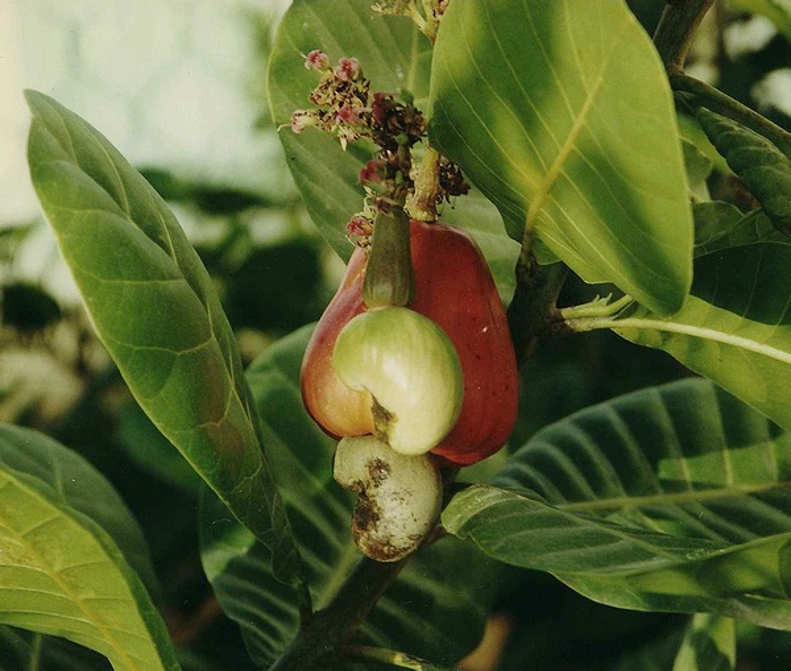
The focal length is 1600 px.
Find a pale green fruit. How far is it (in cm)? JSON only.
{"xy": [402, 376], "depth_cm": 38.4}
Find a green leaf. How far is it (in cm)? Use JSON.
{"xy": [154, 313], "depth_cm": 39.5}
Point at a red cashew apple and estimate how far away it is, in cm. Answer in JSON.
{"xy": [463, 323], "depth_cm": 42.1}
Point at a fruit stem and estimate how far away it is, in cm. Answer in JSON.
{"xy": [389, 262], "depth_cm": 40.0}
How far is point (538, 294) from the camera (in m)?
0.458
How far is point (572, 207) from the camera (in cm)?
38.5
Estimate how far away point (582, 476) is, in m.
0.556
